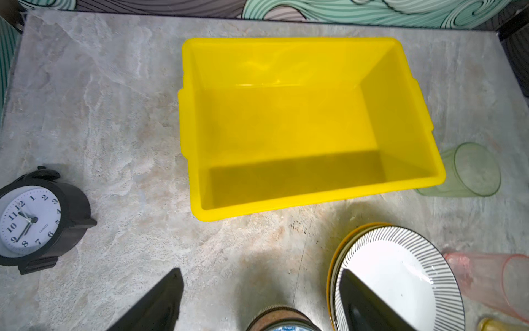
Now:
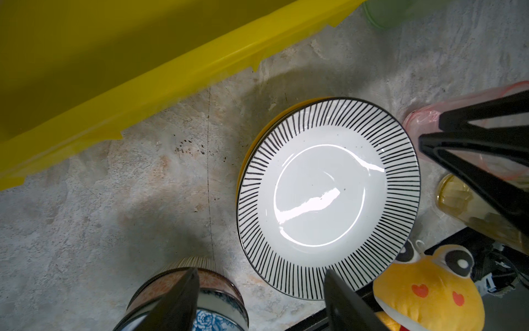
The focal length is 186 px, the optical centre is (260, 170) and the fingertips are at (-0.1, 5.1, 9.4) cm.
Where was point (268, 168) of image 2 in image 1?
[349, 261]
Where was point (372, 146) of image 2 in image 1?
[422, 267]
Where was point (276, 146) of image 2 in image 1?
[358, 247]
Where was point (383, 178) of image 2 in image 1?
[432, 293]
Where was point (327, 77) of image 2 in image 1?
[388, 211]
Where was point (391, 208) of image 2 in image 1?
[441, 325]
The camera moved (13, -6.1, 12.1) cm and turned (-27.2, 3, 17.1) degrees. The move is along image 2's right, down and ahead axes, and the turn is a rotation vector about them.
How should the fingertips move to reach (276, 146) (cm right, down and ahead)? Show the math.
Match in image 1: (358, 247)
Lens distortion: small
Without the rotation = (358, 247) rotated by (27.2, -3, -17.1) degrees = (347, 127)
Disparity in x = 347 − 276 = 71 px
Pixels from centre = 347 − 260 = 87 px
Depth = (focal length × move right − pixels from centre × move ahead) / disparity = (186 × 13 − 87 × 12.1) / 71 = (2418 − 1052.7) / 71 = 1365.3 / 71 = 19.2 cm
Right of the camera ≈ 1.6 cm
Down from the camera ≈ -2.3 cm
Offset = (right, down, depth) − fingertips = (1.6, -2.3, 19.2) − (-0.1, 5.1, 9.4) = (1.7, -7.4, 9.8) cm
Between the fingers? no
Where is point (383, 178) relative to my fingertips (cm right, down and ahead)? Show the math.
Match in image 1: (432, 293)
Lens distortion: small, but non-square pixels can throw off triangulation
Estimated depth ≈ 21.8 cm
Right of the camera = (x − centre x) × depth / focal length = (383 − 260) × 21.8 / 186 = 14.4 cm
Down from the camera = (y − centre y) × depth / focal length = (178 − 170) × 21.8 / 186 = 0.9 cm
Offset = (right, down, depth) − fingertips = (14.4, 0.9, 21.8) − (-0.1, 5.1, 9.4) = (14.5, -4.2, 12.4) cm
Between the fingers? no
